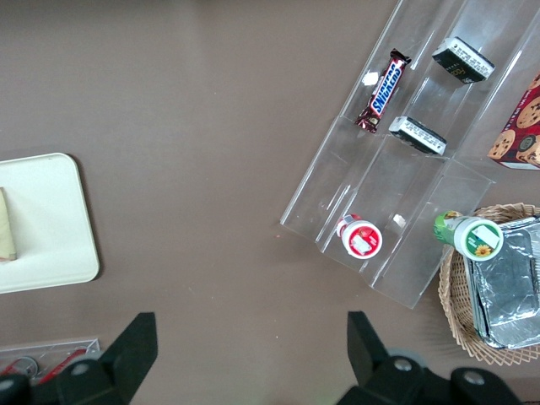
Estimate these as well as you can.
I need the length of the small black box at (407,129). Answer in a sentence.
Judging from the image, the small black box at (407,129) is about 8.6 centimetres long.
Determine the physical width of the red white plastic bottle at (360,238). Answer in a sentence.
A grasp on the red white plastic bottle at (360,238) requires a jaw opening of about 4.7 centimetres.
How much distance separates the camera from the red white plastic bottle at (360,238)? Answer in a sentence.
The distance between the camera and the red white plastic bottle at (360,238) comes out to 42.7 centimetres.
